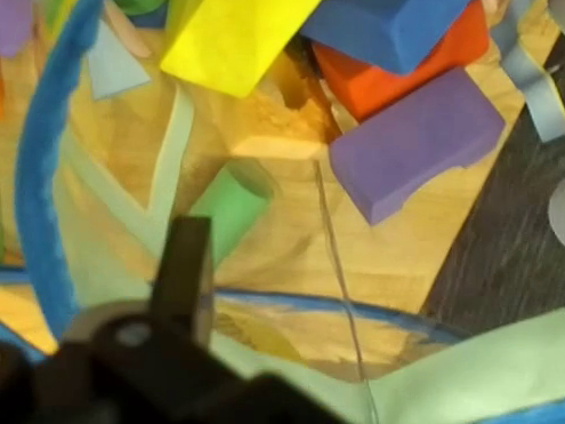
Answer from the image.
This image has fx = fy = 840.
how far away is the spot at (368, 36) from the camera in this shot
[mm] 345
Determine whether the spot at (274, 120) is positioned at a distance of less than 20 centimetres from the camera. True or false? false
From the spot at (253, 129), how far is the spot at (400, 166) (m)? 0.07
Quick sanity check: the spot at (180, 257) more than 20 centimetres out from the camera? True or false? false
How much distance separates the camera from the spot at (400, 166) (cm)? 40
